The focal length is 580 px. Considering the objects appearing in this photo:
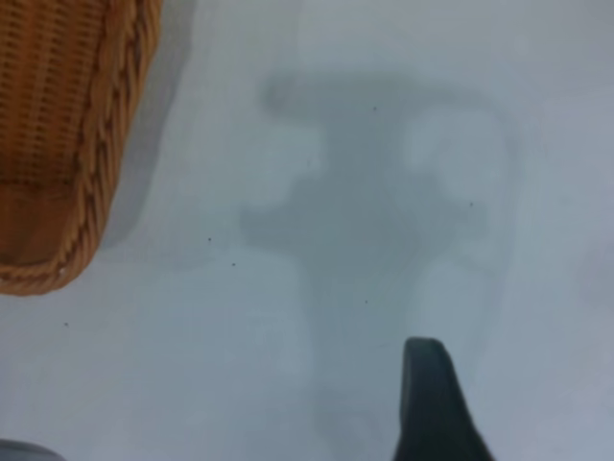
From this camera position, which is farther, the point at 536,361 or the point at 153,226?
the point at 536,361

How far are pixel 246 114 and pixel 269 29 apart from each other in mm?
52

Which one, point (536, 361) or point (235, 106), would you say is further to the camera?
point (536, 361)

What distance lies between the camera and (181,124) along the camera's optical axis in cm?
35.5

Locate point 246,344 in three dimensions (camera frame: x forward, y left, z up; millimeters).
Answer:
(384, 37, -72)

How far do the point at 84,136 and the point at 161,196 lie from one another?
5.5 centimetres

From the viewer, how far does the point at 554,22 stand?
0.366m

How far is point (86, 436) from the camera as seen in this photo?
0.385 metres

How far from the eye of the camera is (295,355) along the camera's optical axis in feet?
1.277

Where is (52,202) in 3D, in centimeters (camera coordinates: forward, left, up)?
(32.8, 13.9, 1.9)

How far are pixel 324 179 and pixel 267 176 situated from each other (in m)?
0.037

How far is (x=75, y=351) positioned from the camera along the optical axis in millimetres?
374

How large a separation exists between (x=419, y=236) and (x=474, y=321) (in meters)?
0.071

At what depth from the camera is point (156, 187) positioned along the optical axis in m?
0.360

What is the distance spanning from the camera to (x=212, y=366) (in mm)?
385

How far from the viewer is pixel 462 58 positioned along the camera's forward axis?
365 mm

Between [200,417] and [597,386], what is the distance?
0.910ft

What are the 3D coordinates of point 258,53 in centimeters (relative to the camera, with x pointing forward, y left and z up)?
(35.2, 2.6, 10.9)

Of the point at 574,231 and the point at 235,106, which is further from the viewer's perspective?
the point at 574,231

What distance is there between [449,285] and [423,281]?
18 millimetres

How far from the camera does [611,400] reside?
420 mm
